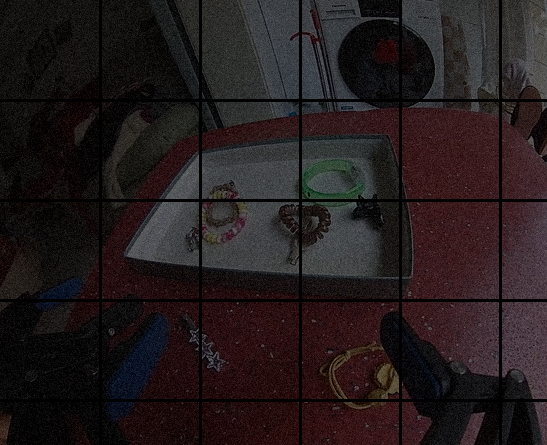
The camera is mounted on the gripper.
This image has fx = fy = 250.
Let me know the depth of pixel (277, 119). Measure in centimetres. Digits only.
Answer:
48.6
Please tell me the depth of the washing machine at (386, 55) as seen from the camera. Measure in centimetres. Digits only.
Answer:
92.1
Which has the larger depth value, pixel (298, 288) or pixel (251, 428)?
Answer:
pixel (298, 288)
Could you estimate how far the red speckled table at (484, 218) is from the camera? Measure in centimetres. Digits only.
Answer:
20.5
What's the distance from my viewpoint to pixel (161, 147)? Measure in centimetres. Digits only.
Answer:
88.7
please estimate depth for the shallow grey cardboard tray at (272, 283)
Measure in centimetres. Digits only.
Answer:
20.0
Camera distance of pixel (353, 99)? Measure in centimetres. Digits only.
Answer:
115.2
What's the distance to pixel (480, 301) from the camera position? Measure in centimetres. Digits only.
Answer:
15.2
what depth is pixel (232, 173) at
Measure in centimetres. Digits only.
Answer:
36.7
